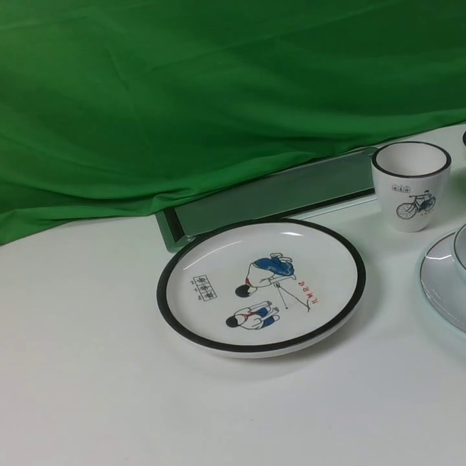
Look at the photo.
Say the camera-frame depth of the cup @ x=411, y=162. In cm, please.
59.6cm
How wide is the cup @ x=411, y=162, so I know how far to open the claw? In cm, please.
6.8cm
